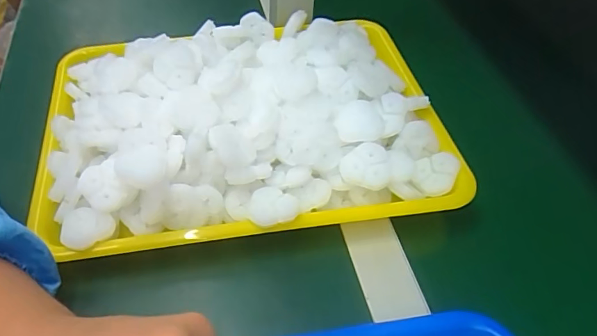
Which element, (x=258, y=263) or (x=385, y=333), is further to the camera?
(x=258, y=263)

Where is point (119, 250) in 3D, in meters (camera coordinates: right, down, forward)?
(-0.124, 0.057, 0.297)

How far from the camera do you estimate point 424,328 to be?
28.0 cm

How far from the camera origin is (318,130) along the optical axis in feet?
1.136

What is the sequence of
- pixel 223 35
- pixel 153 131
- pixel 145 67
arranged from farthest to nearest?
pixel 223 35 > pixel 145 67 > pixel 153 131

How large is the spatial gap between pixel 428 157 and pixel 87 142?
0.270m

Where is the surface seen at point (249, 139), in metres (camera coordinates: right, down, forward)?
(-0.038, -0.021, 0.340)

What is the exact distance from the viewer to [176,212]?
0.316m

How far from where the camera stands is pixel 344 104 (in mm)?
365

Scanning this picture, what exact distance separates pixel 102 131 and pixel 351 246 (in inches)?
8.30

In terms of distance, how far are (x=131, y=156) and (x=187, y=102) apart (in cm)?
6.3

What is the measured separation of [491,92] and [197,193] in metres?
1.164

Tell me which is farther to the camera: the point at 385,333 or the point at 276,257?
the point at 276,257

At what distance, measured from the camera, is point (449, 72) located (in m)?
1.304

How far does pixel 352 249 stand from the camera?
0.339 meters

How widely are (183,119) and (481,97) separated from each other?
1.154m

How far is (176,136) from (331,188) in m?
0.124

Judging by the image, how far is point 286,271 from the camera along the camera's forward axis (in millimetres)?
326

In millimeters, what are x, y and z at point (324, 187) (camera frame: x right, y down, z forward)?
(18, 15, 345)

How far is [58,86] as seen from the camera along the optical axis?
394 millimetres

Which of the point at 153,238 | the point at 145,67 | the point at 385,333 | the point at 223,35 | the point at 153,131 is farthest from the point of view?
the point at 223,35

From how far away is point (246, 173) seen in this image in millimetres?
326
